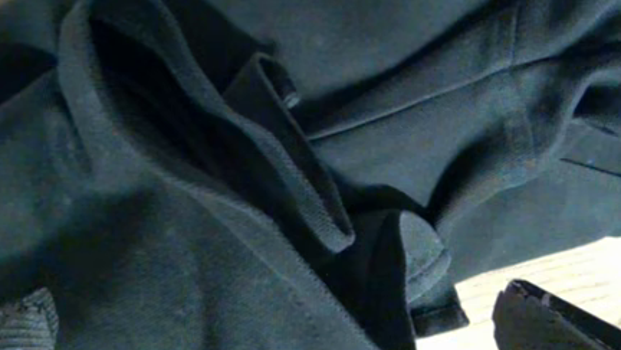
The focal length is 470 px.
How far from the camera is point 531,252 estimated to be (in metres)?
0.224

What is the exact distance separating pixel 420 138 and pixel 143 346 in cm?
11.3

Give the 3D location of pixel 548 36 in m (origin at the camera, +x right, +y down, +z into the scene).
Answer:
(0.079, -0.046, 0.158)

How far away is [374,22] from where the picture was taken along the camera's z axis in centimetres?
16.1

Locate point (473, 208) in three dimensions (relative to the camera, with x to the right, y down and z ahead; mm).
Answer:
(69, 14, 206)

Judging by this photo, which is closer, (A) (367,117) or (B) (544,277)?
(A) (367,117)

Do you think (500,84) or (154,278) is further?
(500,84)

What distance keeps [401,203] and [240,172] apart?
0.076 metres

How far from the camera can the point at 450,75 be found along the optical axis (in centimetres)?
16.5

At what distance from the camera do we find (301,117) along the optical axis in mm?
164

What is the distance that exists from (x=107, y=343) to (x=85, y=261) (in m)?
0.024

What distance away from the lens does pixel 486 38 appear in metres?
0.163

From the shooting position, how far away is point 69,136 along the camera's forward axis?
13.3 cm

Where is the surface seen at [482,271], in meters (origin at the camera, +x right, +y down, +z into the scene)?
(0.077, 0.043, 0.221)

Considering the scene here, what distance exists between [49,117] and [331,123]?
3.53 inches

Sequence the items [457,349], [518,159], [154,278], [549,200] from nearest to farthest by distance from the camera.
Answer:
[154,278] < [518,159] < [549,200] < [457,349]

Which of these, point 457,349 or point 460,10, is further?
point 457,349

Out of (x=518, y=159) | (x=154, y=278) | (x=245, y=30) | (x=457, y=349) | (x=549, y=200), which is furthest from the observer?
(x=457, y=349)

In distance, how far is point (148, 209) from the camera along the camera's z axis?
5.28 inches

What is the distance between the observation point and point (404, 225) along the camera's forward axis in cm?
17.4

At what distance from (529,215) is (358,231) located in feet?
0.298

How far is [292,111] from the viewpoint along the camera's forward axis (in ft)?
0.535
